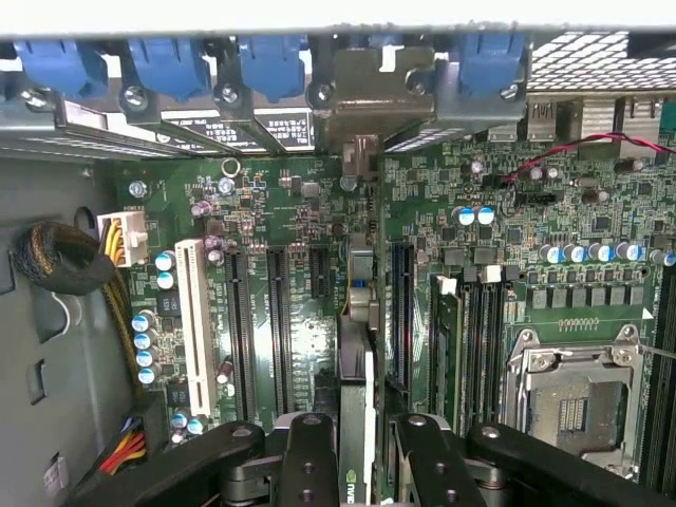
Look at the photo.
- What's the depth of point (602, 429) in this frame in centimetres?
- Looking through the camera, point (602, 429) is about 22.8 cm away.
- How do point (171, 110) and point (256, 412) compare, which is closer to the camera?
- Comparing point (171, 110) with point (256, 412), the nearer to the camera is point (171, 110).
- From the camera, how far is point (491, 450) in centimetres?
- The distance between the lens and point (491, 450) is 9.4 cm.
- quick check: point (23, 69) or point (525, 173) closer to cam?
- Looking at point (23, 69) and point (525, 173), the camera sits closer to point (23, 69).
